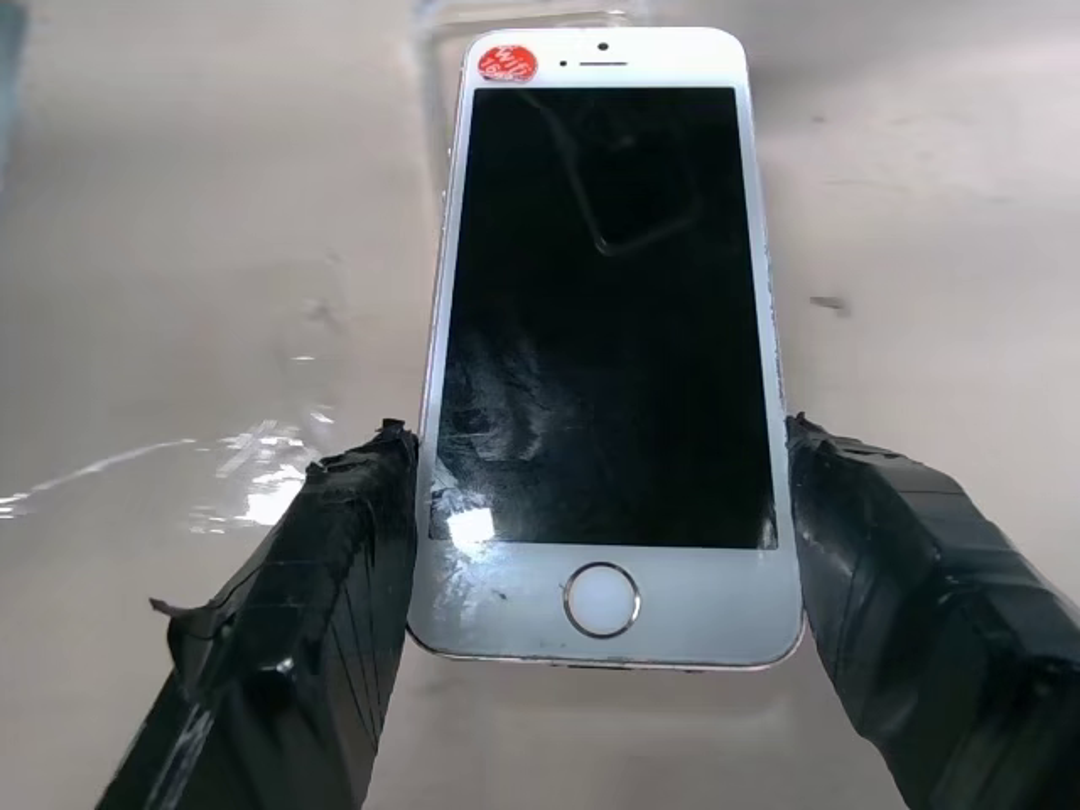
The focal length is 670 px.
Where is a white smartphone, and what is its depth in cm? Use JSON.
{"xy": [606, 319], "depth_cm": 10.6}
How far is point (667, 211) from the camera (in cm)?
11.4
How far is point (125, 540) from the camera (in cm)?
11.9
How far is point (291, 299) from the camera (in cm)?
13.7
